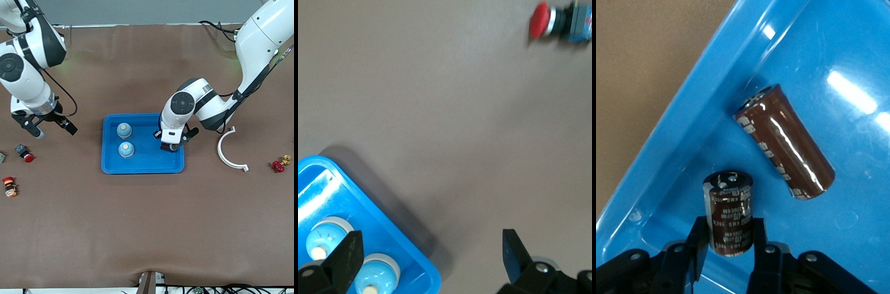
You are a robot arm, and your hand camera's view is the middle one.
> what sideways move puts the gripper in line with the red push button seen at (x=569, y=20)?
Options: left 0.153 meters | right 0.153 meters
right 0.153 meters
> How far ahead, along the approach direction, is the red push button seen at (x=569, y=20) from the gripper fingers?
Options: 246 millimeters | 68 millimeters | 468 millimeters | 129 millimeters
129 millimeters
